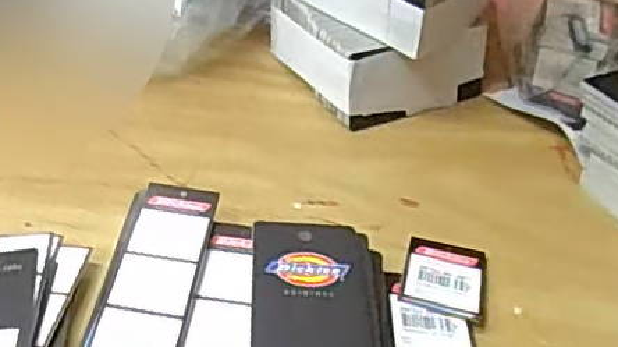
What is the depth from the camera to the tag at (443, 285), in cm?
39.3
